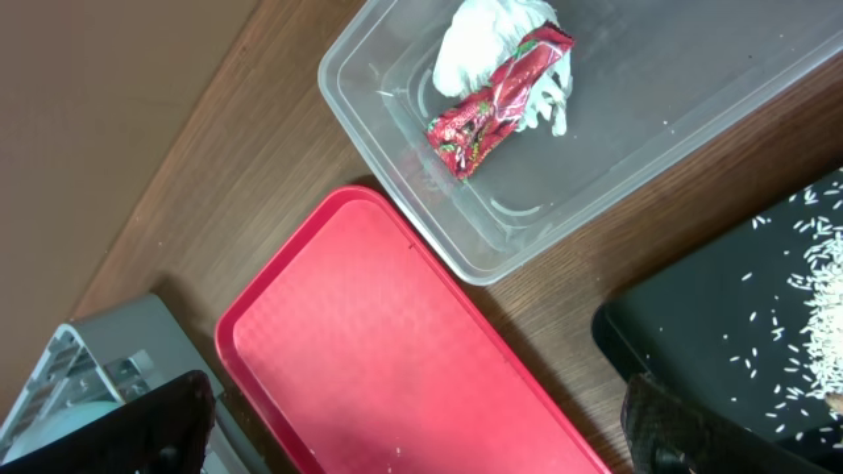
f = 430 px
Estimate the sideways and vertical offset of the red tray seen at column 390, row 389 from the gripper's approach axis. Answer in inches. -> 1.1 inches to the left and 9.7 inches down
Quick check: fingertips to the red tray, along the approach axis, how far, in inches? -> 10.0 inches
